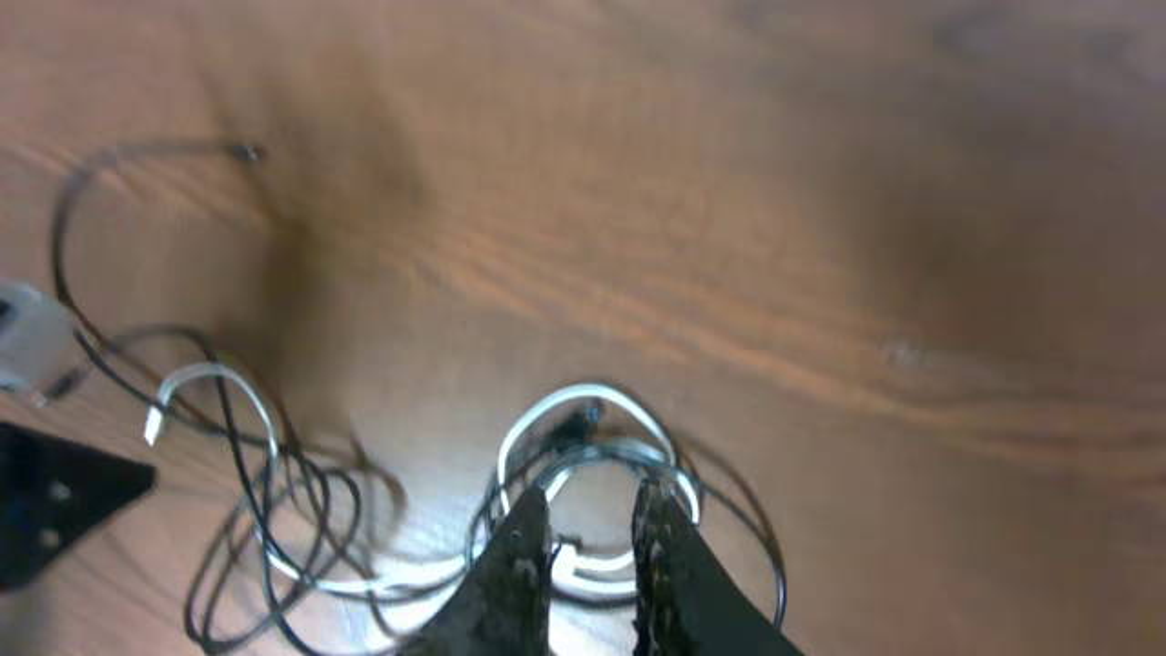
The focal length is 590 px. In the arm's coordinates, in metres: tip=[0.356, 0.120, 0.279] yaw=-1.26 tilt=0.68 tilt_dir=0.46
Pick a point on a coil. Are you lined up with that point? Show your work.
Coil: at (583, 392)
Spot straight below the gripper: (632, 492)
Offset right in the image ≈ -0.030 m
Offset up in the image ≈ 0.062 m
Image right, in the arm's axes = (cos(yaw), sin(yaw)) = (cos(-1.26), sin(-1.26)) = (0.306, -0.952)
Image up, in the arm's axes = (-sin(yaw), cos(yaw)) = (0.952, 0.306)
Move = offset right × image right + offset up × image up = -0.030 × (0.306, -0.952) + 0.062 × (0.952, 0.306) = (0.050, 0.048) m
Goal = tip + move = (0.356, 0.120) + (0.050, 0.048) = (0.406, 0.168) m
Length of the move = √(0.050² + 0.048²) = 0.069 m
Lined up (within 0.02 m)? 0.069 ≥ 0.02, so no
